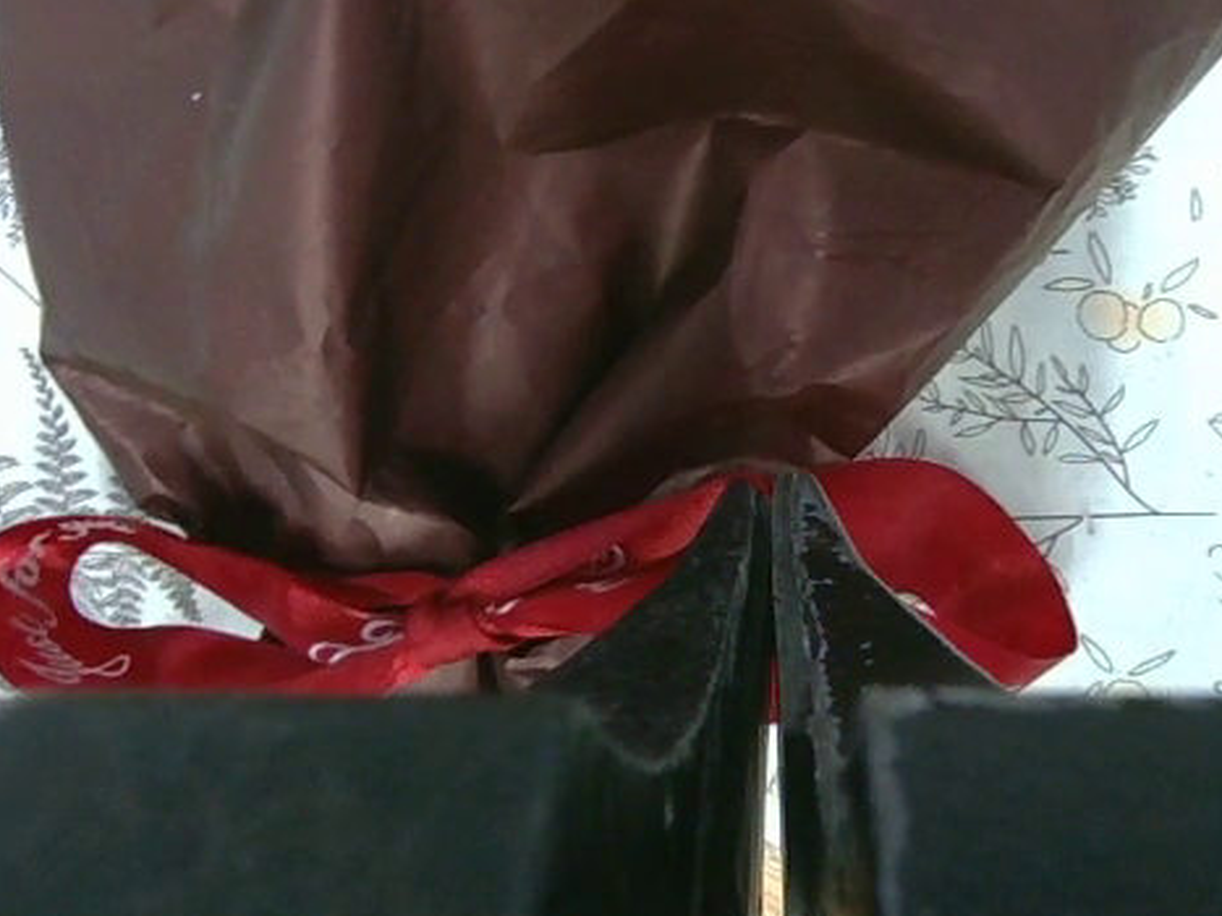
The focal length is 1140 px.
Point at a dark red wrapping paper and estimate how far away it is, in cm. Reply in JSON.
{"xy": [587, 53], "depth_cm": 14.7}
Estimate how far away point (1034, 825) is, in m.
0.031
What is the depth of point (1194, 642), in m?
0.218
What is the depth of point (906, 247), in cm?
16.6
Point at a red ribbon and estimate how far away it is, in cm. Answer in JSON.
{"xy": [372, 629], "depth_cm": 18.6}
